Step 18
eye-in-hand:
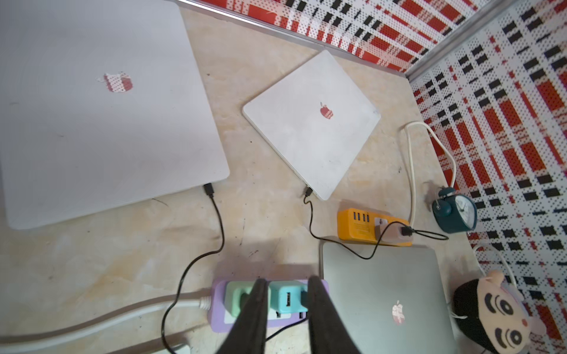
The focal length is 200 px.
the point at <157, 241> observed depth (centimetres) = 24.2
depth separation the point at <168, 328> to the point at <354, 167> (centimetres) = 20.7
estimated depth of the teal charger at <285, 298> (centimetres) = 21.4
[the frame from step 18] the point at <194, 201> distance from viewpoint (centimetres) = 27.3
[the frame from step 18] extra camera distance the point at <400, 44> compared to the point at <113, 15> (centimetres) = 32.3
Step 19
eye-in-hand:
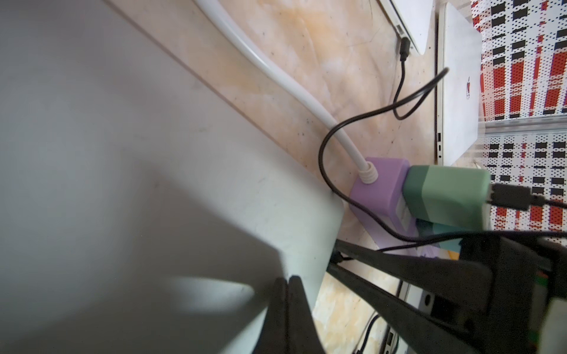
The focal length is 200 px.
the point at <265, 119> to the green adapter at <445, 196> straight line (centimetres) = 12.4
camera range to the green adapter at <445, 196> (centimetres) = 13.0
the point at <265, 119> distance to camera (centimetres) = 10.4
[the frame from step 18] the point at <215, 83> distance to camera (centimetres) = 34.3
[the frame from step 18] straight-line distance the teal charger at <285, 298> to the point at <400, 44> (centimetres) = 72.7
